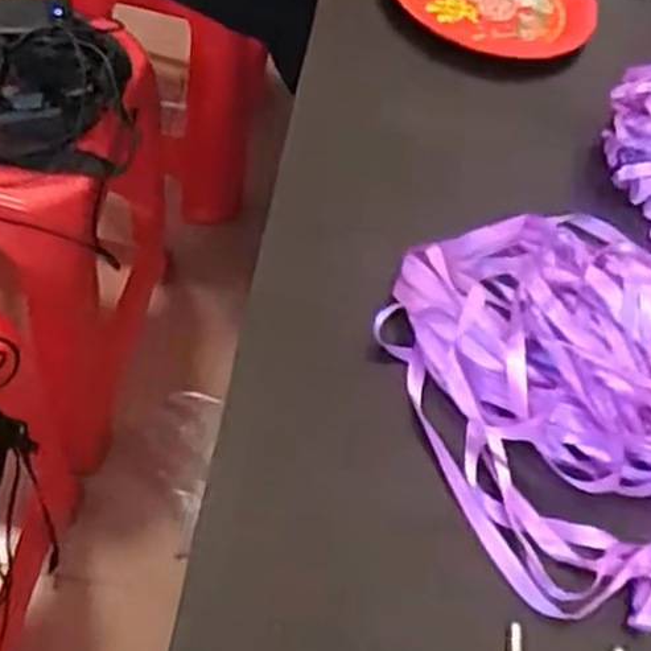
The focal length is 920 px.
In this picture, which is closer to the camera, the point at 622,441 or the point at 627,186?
the point at 622,441

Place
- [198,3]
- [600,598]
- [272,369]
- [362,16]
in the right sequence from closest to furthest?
[600,598] < [272,369] < [362,16] < [198,3]

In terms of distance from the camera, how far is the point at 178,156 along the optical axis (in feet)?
5.030

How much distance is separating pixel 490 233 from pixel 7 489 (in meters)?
0.494

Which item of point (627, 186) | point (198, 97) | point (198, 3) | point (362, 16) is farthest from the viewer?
point (198, 97)

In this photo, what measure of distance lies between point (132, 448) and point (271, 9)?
595mm

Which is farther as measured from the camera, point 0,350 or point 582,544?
point 0,350

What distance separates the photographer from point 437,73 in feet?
2.222

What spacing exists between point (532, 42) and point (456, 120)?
108 mm

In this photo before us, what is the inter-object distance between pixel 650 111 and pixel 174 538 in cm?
85.5

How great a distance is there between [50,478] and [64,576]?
135mm

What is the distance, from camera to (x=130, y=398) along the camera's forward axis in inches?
48.61

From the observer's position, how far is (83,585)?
114.6 centimetres

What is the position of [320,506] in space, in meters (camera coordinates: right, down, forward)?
(-0.003, 0.094, 0.488)

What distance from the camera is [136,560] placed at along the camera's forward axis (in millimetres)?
1218

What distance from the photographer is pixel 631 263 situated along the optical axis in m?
0.529

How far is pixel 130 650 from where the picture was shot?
118.6cm

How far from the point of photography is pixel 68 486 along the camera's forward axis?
1145mm

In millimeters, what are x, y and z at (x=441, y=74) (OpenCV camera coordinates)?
(86, -186, 678)

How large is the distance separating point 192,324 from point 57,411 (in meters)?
0.352

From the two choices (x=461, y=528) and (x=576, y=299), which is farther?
(x=576, y=299)

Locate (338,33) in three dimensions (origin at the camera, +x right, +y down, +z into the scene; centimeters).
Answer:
(1.0, -22.2, 68.8)

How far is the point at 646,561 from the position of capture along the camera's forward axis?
0.466m
